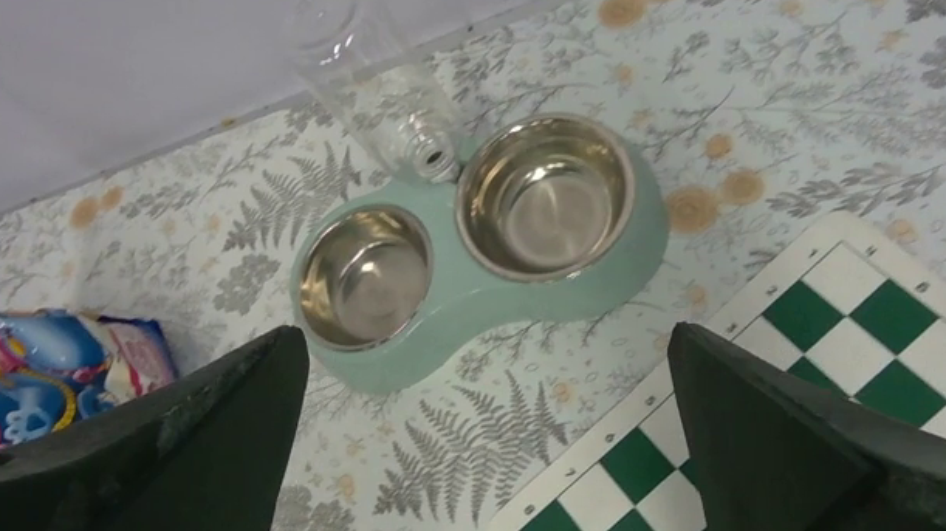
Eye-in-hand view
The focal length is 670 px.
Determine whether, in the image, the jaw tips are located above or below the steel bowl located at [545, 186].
below
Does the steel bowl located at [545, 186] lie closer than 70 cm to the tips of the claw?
yes
